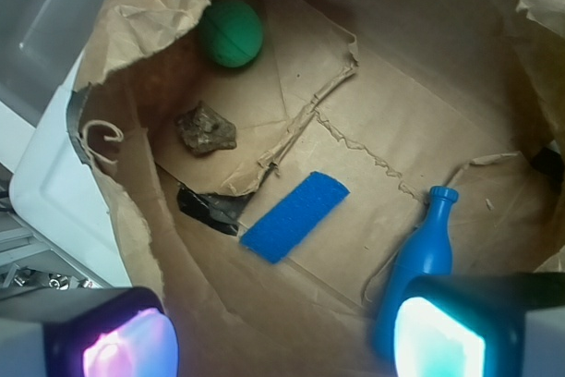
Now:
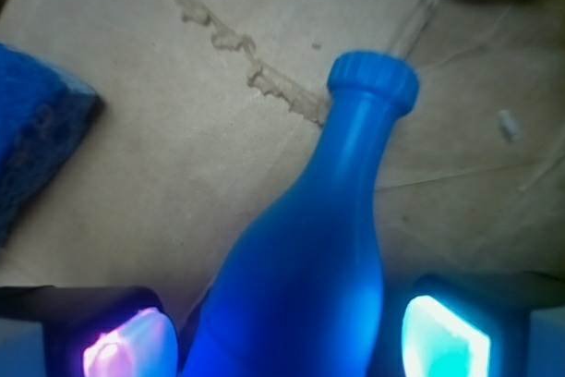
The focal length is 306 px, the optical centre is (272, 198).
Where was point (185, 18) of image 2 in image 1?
[376, 164]
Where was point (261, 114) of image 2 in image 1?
[402, 199]
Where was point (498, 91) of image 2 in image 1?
[485, 192]
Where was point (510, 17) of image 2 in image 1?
[490, 167]
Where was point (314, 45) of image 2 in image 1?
[421, 175]
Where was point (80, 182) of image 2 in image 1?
[329, 223]
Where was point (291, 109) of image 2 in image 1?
[413, 197]
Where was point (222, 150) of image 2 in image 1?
[388, 212]
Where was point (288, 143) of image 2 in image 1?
[412, 210]
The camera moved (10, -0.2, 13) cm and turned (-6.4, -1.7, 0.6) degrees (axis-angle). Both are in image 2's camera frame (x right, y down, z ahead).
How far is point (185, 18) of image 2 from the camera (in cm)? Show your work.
In image 1: (376, 164)
Lens distortion: small
With the camera's turn undone = (376, 164) rotated by (6.4, 1.7, -0.6) degrees = (388, 127)
Shift in x = 388 − 185 = 203 px
Pixels from centre = 388 − 272 = 116 px
Depth = (focal length × move right − pixels from centre × move ahead) / shift = (306 × 10 − 116 × 13) / 203 = (3060 − 1508) / 203 = 1552 / 203 = 7.6 cm
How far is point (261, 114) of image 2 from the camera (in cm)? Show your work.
In image 1: (402, 199)
Lens distortion: small
With the camera's turn undone = (402, 199) rotated by (6.4, 1.7, -0.6) degrees = (414, 163)
Shift in x = 414 − 261 = 153 px
Pixels from centre = 414 − 272 = 142 px
Depth = (focal length × move right − pixels from centre × move ahead) / shift = (306 × 10 − 142 × 13) / 153 = (3060 − 1846) / 153 = 1214 / 153 = 7.9 cm
